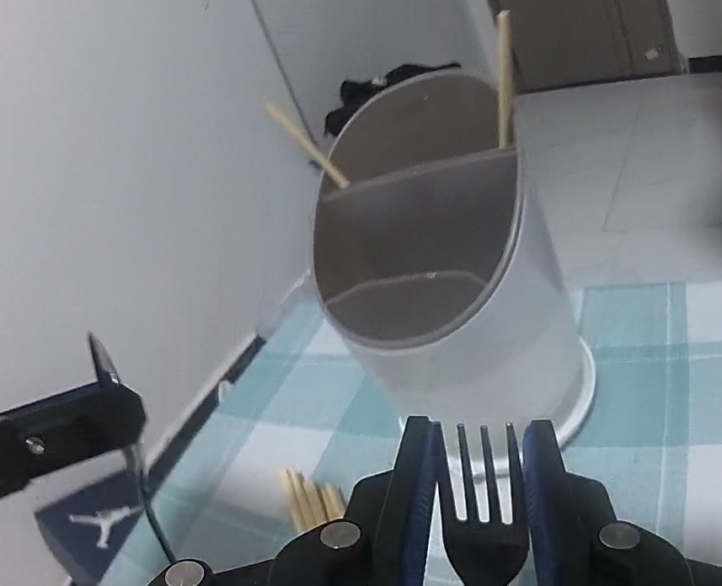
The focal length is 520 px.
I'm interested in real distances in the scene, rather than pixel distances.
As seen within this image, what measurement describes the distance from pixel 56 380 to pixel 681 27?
8.439 feet

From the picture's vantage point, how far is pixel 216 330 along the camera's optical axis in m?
1.189

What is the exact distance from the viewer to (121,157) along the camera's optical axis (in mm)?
999

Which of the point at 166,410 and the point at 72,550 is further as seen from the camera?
the point at 166,410

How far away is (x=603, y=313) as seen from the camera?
31.1 cm

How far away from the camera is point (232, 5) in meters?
1.192

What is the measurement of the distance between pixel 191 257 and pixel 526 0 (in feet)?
6.576

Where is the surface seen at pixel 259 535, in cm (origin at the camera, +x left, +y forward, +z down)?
(6.8, 29.1, 14.6)

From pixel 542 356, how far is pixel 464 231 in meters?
0.068

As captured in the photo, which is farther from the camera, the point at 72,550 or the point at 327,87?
the point at 327,87

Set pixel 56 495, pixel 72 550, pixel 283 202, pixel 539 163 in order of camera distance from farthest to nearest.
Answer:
1. pixel 539 163
2. pixel 283 202
3. pixel 56 495
4. pixel 72 550

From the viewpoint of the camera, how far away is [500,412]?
227 millimetres

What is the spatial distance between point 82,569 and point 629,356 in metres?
0.794

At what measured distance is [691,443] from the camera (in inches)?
8.20

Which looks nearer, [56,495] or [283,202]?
[56,495]

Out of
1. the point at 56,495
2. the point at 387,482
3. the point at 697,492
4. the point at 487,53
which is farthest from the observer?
the point at 487,53

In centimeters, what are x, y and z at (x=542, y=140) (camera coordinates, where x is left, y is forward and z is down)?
(-65.6, 179.4, -57.7)

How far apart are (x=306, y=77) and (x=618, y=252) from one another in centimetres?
98.8

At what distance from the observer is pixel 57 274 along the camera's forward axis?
0.894 m

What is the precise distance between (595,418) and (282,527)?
19.3cm

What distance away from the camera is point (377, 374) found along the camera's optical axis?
9.19 inches

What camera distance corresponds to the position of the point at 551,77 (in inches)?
91.17

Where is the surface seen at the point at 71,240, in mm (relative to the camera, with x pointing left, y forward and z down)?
(584, 916, -102)
